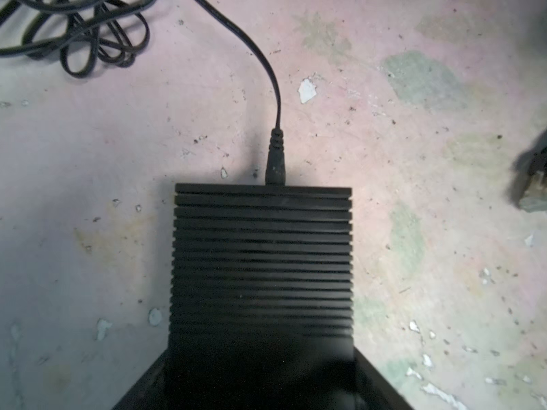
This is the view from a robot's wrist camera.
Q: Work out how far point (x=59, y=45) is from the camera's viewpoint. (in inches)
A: 4.2
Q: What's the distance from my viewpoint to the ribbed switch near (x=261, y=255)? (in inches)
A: 3.2
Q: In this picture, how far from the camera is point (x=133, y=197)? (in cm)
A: 10.7
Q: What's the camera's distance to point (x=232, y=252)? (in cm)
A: 8.0
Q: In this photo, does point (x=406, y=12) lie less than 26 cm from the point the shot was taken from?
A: Yep
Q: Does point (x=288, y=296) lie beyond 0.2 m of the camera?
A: Nope
